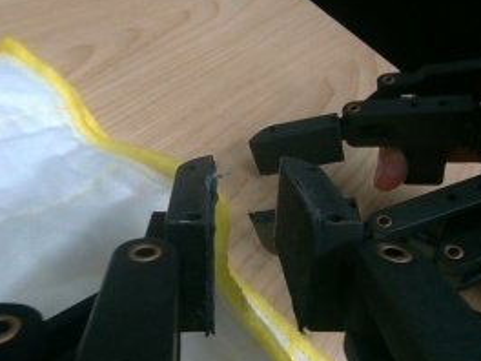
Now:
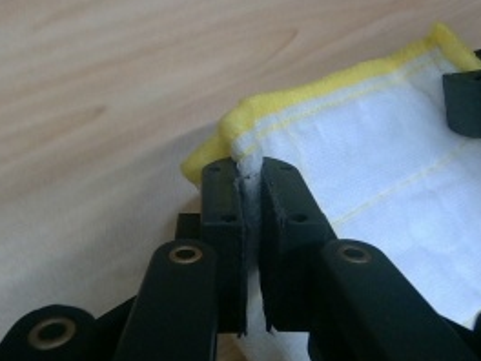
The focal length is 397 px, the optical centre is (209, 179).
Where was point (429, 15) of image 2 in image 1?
out of view
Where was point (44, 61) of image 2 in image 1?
out of view
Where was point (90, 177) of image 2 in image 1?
out of view
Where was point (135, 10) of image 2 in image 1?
out of view
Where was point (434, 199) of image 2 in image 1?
out of view
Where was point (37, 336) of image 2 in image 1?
on the gripper
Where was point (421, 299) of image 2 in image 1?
on the gripper
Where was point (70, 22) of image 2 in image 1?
out of view
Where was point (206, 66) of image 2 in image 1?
out of view
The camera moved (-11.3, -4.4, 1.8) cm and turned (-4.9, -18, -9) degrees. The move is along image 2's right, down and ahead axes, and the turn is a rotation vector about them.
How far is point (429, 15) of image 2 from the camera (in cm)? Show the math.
In image 1: out of view, so can't triangulate
Estimated depth ≈ 21.1 cm
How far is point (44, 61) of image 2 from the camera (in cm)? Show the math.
In image 1: out of view, so can't triangulate
Estimated depth ≈ 15.2 cm
